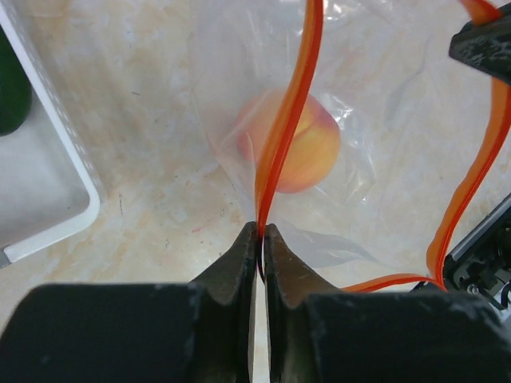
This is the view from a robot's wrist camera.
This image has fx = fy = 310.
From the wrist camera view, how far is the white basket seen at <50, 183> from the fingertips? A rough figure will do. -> 22 cm
